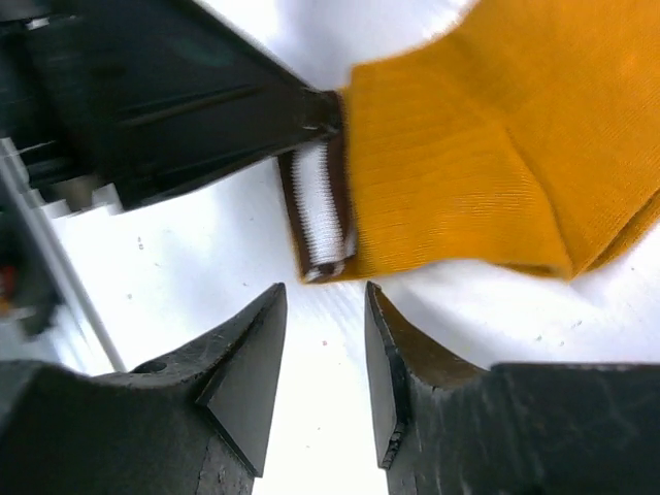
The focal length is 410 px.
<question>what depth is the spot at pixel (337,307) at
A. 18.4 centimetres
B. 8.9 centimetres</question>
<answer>A</answer>
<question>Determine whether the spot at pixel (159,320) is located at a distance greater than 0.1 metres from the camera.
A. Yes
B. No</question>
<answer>A</answer>
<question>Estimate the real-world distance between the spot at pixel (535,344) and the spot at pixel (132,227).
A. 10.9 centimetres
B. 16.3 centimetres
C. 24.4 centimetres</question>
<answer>C</answer>
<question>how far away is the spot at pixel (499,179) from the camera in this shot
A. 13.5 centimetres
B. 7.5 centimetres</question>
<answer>A</answer>
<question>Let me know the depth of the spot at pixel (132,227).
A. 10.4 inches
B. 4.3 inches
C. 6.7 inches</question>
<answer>A</answer>
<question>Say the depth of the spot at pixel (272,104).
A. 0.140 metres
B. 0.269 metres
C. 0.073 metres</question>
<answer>A</answer>
